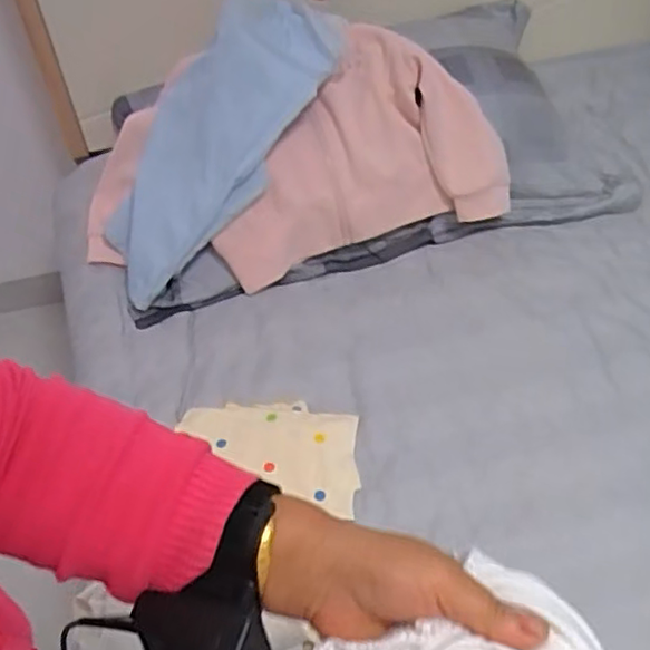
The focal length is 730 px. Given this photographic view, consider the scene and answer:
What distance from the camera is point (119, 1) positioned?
113.4cm

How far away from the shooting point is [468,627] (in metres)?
0.360

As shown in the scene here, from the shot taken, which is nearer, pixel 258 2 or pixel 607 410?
pixel 607 410

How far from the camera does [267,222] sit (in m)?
1.022

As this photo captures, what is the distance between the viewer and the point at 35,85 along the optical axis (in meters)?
1.207

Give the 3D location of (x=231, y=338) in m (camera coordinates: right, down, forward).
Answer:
(-0.131, 0.019, 1.008)

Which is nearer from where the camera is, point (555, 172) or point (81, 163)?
point (555, 172)

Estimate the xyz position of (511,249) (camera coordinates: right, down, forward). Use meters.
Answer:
(0.275, -0.112, 1.089)

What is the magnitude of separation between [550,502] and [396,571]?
53.0cm

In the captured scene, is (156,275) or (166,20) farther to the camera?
(166,20)

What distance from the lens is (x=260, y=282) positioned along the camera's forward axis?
104.9 centimetres

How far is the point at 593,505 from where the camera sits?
0.833 metres

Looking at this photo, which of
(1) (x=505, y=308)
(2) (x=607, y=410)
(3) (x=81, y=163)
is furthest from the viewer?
(3) (x=81, y=163)

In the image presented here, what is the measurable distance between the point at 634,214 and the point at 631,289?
0.172 metres

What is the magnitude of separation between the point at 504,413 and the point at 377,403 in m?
0.157

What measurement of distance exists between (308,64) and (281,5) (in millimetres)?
130

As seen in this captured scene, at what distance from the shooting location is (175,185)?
102.0 centimetres

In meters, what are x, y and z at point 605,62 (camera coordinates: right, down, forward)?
(0.521, -0.488, 1.375)

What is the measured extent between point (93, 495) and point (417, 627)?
0.181m

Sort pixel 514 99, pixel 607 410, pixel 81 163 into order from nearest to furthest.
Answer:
pixel 607 410 → pixel 514 99 → pixel 81 163

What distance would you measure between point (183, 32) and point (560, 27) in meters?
0.796

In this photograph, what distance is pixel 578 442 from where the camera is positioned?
88.3 cm

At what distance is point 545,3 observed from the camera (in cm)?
145.9
